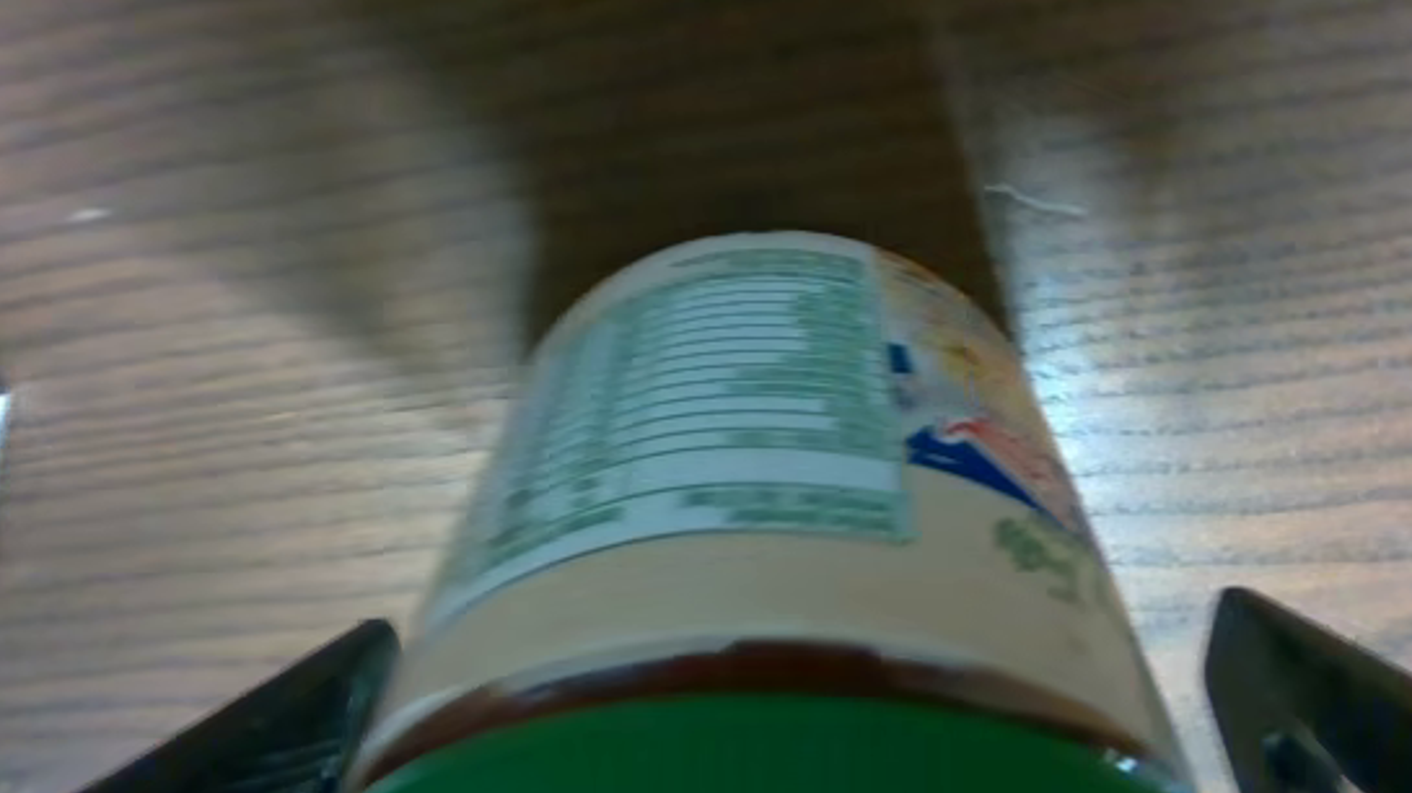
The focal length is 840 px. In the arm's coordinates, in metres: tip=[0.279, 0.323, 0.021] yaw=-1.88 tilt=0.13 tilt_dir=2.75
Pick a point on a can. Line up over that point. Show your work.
Can: pixel (773, 594)
Spot straight below the gripper: (793, 492)
Offset right in the picture ≈ 0.000 m
Offset up in the picture ≈ 0.041 m, ignoring height (the point only appears below the landing spot because of the viewpoint)
Picture right, in the arm's axes = (cos(yaw), sin(yaw)) = (cos(-1.88), sin(-1.88)) = (-0.304, -0.953)
Picture up, in the arm's axes = (-sin(yaw), cos(yaw)) = (0.953, -0.304)
Move = offset right × picture right + offset up × picture up = 0.000 × (-0.304, -0.953) + 0.041 × (0.953, -0.304) = (0.039, -0.012) m
Goal = tip + move = (0.279, 0.323) + (0.039, -0.012) = (0.318, 0.311) m
Length of the move = √(0.039² + (-0.012)²) = 0.041 m
Lined up before the move (within 0.02 m)? 0.041 ≥ 0.02, so no
